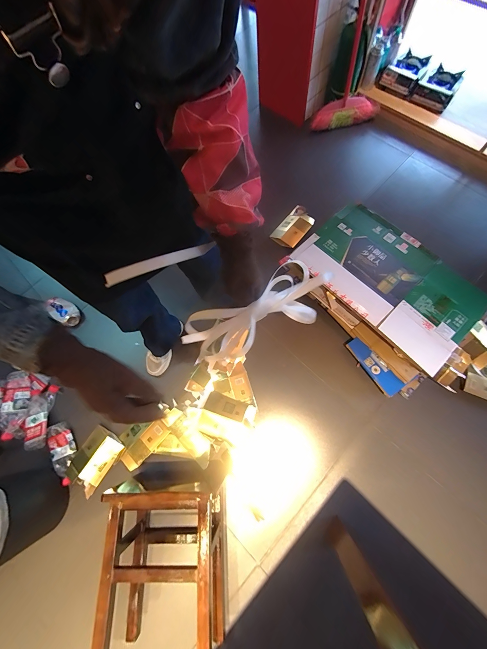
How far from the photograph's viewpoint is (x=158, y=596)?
3.161 feet

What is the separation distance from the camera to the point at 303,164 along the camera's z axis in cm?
143.9

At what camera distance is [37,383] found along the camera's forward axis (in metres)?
1.189

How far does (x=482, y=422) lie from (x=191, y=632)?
50.61 inches

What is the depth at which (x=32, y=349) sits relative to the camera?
336 millimetres

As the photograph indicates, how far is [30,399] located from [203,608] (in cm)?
97.1

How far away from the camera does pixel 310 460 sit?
102.3 centimetres

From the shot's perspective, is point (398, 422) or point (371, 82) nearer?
point (398, 422)

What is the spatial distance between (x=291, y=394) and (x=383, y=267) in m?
0.622

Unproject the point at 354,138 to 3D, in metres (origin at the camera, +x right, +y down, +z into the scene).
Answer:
(0.659, -1.103, 1.501)

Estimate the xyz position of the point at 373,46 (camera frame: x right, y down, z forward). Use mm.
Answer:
(683, -1463, 1303)

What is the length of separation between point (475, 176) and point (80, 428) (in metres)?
2.291

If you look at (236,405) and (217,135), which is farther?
(236,405)

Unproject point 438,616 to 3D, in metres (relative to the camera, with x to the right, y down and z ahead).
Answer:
(0.500, 0.744, 0.708)

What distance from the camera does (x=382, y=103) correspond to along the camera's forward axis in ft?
4.784

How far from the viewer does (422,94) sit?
1.354 meters

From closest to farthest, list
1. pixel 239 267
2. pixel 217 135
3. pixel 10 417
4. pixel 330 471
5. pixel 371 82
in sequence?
pixel 217 135
pixel 239 267
pixel 330 471
pixel 10 417
pixel 371 82

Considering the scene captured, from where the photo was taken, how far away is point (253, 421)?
1014mm

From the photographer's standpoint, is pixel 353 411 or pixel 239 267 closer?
pixel 239 267

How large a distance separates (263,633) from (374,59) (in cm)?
248.5

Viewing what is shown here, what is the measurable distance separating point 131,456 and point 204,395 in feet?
1.153

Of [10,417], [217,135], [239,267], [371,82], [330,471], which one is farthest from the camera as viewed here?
[371,82]

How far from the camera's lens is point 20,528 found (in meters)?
0.973
